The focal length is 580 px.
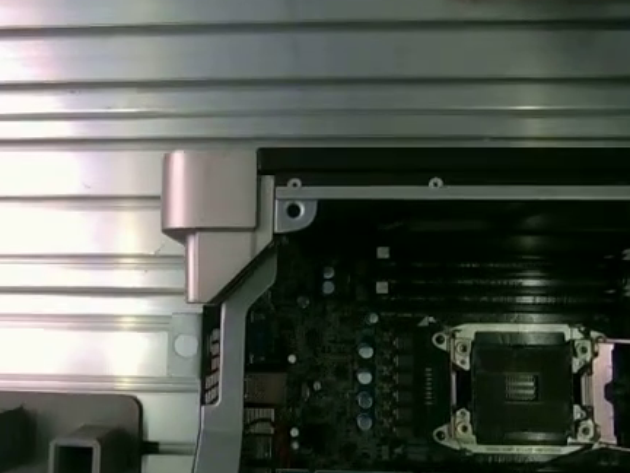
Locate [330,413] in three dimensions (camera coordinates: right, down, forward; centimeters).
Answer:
(0.9, 10.6, 34.3)

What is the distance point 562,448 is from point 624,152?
0.197m

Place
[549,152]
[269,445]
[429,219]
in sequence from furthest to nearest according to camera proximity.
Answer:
[269,445] → [429,219] → [549,152]

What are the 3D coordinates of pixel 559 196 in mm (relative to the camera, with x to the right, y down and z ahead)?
(86, -14, 210)

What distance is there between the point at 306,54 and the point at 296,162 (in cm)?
19.7

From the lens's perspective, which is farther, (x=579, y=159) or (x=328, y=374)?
(x=328, y=374)

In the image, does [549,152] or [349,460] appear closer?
[549,152]

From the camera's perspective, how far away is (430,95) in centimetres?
38.2

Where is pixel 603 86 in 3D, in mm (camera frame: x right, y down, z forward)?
(184, -95, 386)

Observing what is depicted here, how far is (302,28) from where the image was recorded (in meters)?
0.384

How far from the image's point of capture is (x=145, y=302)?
1.166 feet

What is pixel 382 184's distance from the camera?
0.208 metres

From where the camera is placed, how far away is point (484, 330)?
34.6cm

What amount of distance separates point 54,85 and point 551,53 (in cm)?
32.5

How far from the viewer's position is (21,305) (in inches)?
13.95

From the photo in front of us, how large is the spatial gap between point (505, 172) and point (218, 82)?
226 mm

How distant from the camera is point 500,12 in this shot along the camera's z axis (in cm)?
38.9

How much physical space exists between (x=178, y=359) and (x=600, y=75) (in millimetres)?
327

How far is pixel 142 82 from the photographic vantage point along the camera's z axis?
37.7 cm

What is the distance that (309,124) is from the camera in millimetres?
376

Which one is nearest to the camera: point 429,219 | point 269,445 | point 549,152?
point 549,152

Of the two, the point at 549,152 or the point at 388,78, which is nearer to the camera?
the point at 549,152

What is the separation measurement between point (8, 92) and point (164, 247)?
0.495ft
